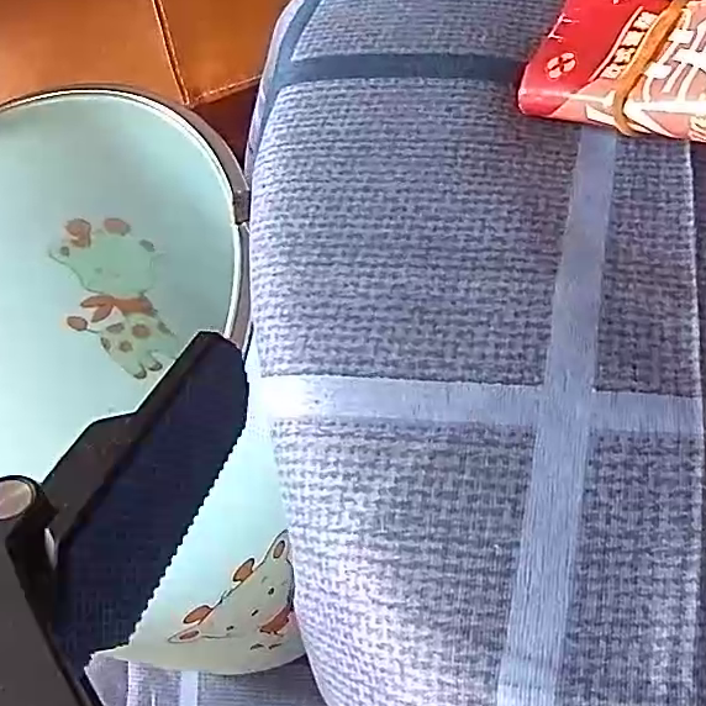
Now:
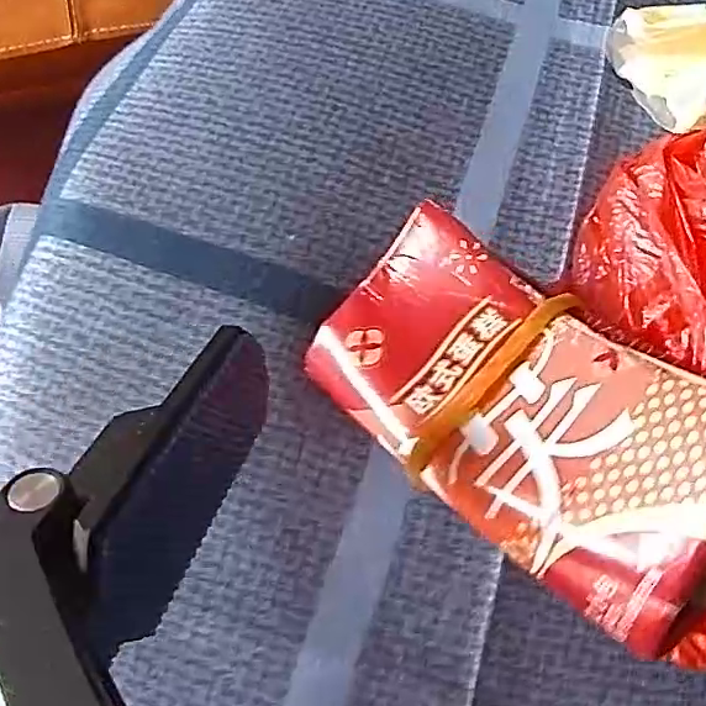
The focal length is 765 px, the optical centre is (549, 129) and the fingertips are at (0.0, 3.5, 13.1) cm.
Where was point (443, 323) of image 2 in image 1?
[614, 30]
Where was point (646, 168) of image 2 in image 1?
out of view
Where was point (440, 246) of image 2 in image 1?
out of view
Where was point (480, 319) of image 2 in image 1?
[638, 20]
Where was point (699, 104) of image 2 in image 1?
out of view
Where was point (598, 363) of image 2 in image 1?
out of view
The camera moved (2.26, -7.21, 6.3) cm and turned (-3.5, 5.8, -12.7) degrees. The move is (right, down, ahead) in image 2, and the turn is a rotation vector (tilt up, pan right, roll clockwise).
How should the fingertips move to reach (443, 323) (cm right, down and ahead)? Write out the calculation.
Same point in image 1: (614, 30)
Lens distortion: small
With the camera's turn undone = (614, 30) rotated by (3.5, -5.8, 12.7) degrees = (563, -9)
Disparity in y = -9 - 323 = -332 px
Pixels from centre = -9 - 129 = -138 px
Depth = (focal length * move down - pixels from centre * move ahead) / disparity = (765 * (-7.21) - (-138) * 6.3) / (-332) = (-5515.65 - (-869.4)) / (-332) = -4646.25 / (-332) = 14.0 cm
Right of the camera: about -2.0 cm
Down from the camera: about 3.7 cm
Offset = (right, down, depth) - fingertips = (-2.0, 3.7, 14.0) - (0.0, 3.5, 13.1) = (-2.0, 0.2, 0.9) cm
Between the fingers? maybe
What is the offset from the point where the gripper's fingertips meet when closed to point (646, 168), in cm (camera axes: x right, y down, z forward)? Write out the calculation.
Same point in image 1: out of view, so can't triangulate
Estimated depth: about 15.6 cm
Right of the camera = (x - centre x) * depth / focal length = (646 - 549) * 15.6 / 765 = 2.0 cm
Down from the camera = (y - centre y) * depth / focal length = (168 - 129) * 15.6 / 765 = 0.8 cm
Offset = (right, down, depth) - fingertips = (2.0, 0.8, 15.6) - (0.0, 3.5, 13.1) = (2.0, -2.7, 2.5) cm
Between the fingers? no
